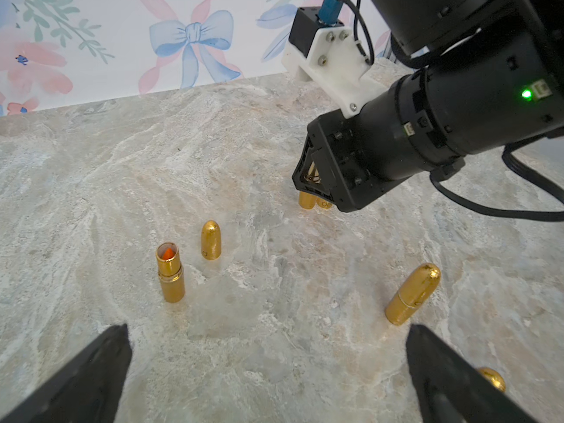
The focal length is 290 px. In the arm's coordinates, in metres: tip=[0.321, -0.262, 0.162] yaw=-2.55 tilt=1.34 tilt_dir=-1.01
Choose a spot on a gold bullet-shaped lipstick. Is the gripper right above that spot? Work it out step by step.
Gold bullet-shaped lipstick: pixel (171, 273)
Where the gripper would land: below the image
Error right in the image: about -0.063 m
Error up in the image: about 0.085 m
Image right, in the arm's axes = (cos(yaw), sin(yaw)) = (cos(-2.55), sin(-2.55)) = (-0.830, -0.558)
Image up, in the arm's axes = (-sin(yaw), cos(yaw)) = (0.558, -0.830)
Move = error right * image right + error up * image up = -0.063 * (-0.830, -0.558) + 0.085 * (0.558, -0.830) = (0.100, -0.035) m
Target = tip + move = (0.321, -0.262) + (0.100, -0.035) = (0.421, -0.297) m
Length of the move = sqrt(0.100^2 + (-0.035)^2) = 0.106 m
Lined up (within 0.02 m)? 0.106 >= 0.02, so no
